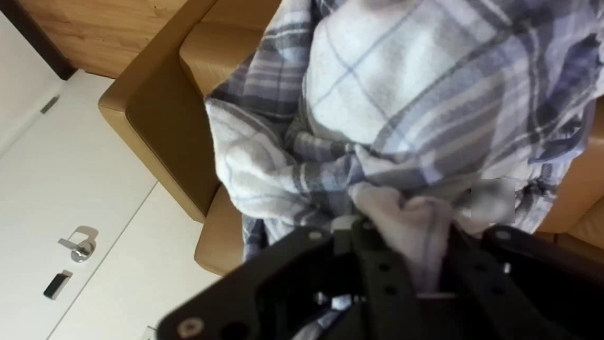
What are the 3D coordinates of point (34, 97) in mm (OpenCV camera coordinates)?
(-1484, -403, 2199)

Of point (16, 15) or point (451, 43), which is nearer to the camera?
point (451, 43)

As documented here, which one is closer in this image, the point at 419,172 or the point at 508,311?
the point at 508,311

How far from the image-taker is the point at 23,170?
6.428 ft

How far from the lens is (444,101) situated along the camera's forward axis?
136mm

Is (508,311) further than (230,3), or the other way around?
(230,3)

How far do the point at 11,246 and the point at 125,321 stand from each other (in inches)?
27.28

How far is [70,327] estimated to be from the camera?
147.9 cm

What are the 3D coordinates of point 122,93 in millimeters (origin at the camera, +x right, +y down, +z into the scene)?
(-403, -171, 883)

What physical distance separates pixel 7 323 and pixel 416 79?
192.2 centimetres

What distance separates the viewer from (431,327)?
0.084 m

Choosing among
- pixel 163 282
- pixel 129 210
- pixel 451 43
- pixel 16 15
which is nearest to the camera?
pixel 451 43

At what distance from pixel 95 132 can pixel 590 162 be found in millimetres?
2072

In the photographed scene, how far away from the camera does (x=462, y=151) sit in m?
0.139

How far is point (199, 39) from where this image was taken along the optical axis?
94.0cm

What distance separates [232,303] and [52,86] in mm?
2639

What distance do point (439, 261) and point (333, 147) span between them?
7.1cm

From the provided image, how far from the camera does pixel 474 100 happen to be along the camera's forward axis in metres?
0.134

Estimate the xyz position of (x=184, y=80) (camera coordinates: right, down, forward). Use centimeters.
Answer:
(-29.8, -22.8, 98.9)

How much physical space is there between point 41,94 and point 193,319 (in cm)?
261.7

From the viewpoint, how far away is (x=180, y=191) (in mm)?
1152

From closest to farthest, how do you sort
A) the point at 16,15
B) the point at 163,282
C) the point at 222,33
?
the point at 222,33 < the point at 163,282 < the point at 16,15

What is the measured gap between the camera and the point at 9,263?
1671 millimetres
